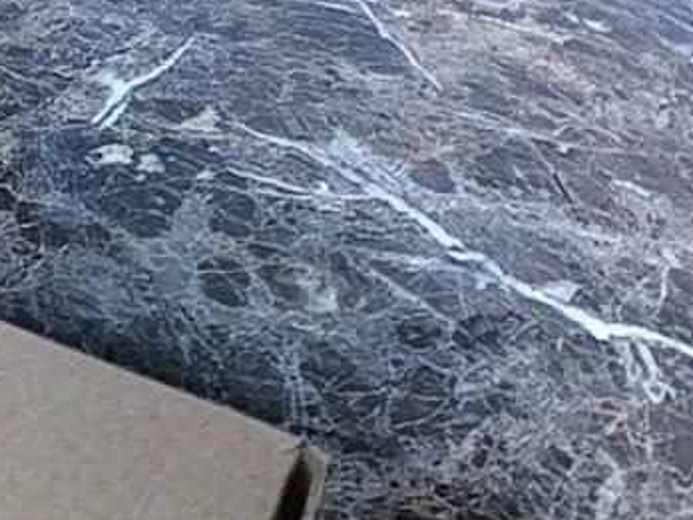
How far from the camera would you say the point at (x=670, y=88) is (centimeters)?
The camera is 30.3 cm from the point at (x=670, y=88).
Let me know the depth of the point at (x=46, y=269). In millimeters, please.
About 189 mm.
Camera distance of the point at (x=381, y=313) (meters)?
That's 0.194 m.
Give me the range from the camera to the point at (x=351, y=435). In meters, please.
Roughly 0.168 m.
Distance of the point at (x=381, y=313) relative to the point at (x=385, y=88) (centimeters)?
Roughly 11.2 cm.
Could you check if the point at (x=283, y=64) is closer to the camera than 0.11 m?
nope
